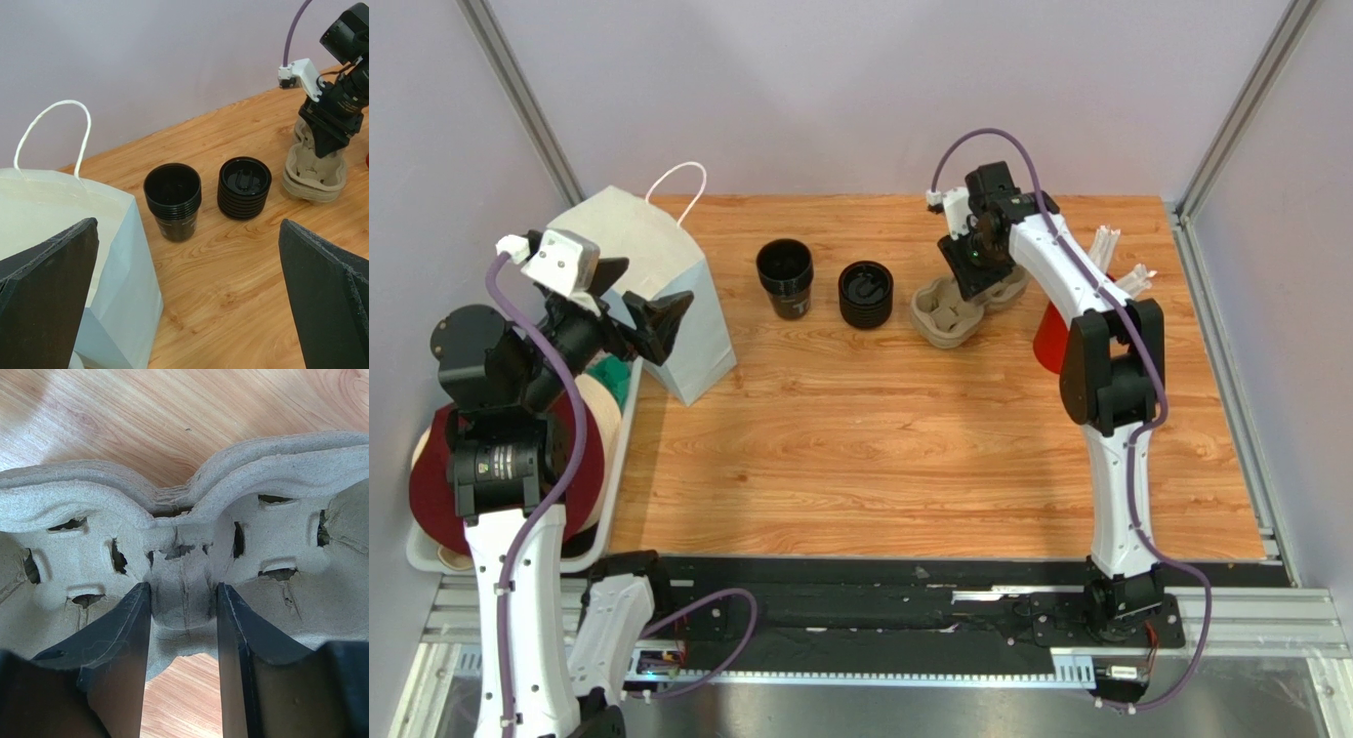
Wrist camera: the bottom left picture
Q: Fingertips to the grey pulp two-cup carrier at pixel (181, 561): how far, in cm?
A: 2.3
